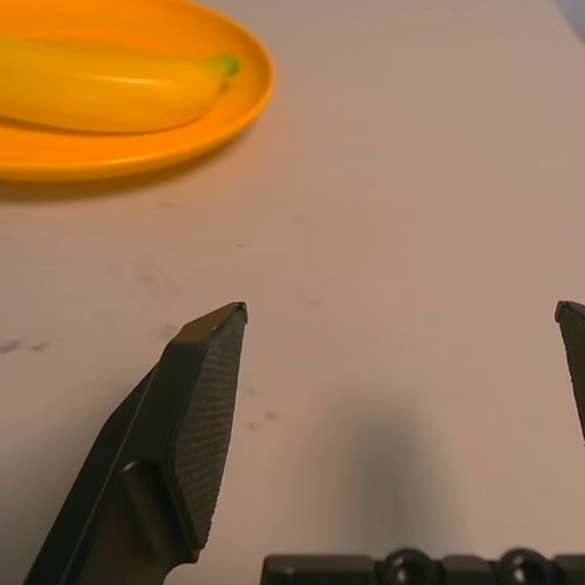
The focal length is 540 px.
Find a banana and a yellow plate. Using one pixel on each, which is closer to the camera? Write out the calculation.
Banana: at (11, 77), depth: about 22.3 cm
Yellow plate: at (84, 11), depth: about 29.1 cm
Comparison: 22.3 < 29.1
Closer to the camera: banana
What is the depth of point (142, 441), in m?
0.083
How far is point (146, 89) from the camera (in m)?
0.236
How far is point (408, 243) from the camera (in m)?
0.230
